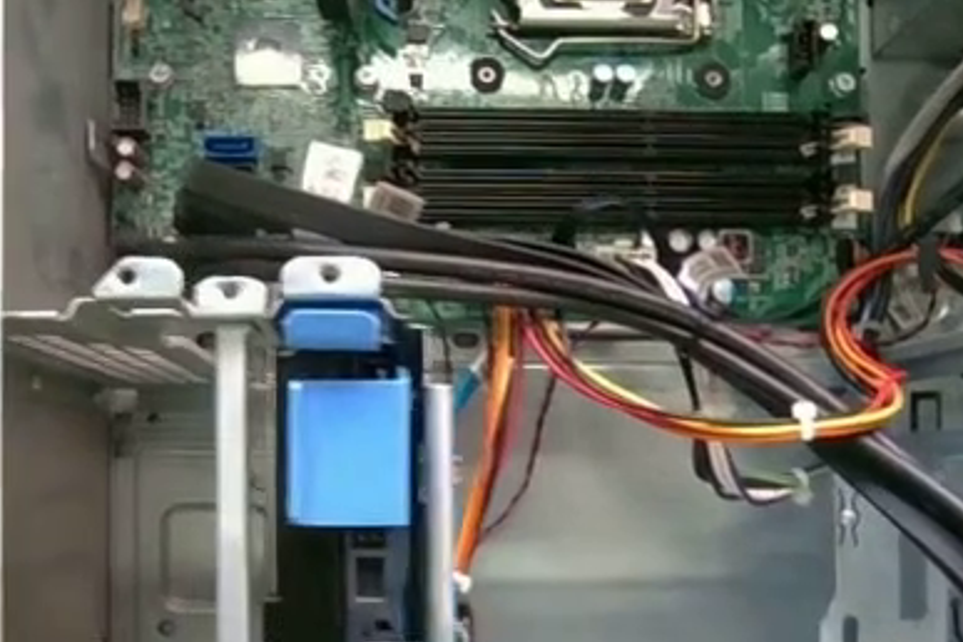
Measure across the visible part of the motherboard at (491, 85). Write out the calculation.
Actual size ≈ 24.1 cm
Edge pixels: (115, 85), (859, 85)
Size in the image = 859 - 115 = 744 px
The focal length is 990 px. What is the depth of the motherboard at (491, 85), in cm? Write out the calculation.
Distance from the camera = focal length · actual size / size in the image = 990 · 24.1 / 744 = 32.1 cm
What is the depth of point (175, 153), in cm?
31.4
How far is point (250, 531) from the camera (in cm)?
18.0
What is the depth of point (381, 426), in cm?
17.6
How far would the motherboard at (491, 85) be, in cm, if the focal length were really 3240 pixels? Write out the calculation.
Distance from the camera = focal length · actual size / size in the image = 3240 · 24.1 / 744 = 105.0 cm
